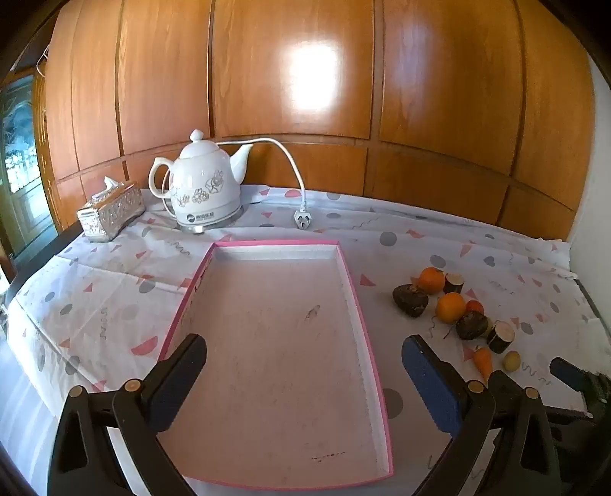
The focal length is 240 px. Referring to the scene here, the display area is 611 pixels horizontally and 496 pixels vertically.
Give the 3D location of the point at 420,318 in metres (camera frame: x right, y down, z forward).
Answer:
(0.146, 0.066, 0.262)

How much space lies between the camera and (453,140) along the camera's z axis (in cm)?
39.0

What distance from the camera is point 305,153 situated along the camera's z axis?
0.487 meters

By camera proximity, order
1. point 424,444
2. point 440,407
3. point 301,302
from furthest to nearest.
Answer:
1. point 301,302
2. point 424,444
3. point 440,407

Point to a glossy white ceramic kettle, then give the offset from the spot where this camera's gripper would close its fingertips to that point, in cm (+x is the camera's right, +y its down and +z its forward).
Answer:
(204, 187), offset (-17.9, -17.7, 25.3)

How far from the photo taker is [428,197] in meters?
0.484

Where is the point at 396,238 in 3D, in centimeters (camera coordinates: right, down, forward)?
(16.3, -4.7, 38.4)

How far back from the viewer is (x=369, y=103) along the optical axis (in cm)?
39.2

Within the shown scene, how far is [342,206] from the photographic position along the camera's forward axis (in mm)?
502

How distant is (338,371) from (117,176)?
0.891 m

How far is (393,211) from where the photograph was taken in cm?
49.9

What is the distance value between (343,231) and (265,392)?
0.965 feet

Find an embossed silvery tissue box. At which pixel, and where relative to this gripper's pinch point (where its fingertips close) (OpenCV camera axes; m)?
[111,214], offset (-0.459, -0.157, 0.280)

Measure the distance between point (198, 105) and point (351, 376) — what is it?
25.17 inches

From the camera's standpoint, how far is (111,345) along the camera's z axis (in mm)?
202

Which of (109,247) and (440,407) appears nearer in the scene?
(440,407)

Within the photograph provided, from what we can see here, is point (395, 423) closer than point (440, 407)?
No

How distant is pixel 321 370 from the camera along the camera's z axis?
20.3 centimetres

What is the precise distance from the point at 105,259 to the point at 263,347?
40.6cm

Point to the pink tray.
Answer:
(365, 324)
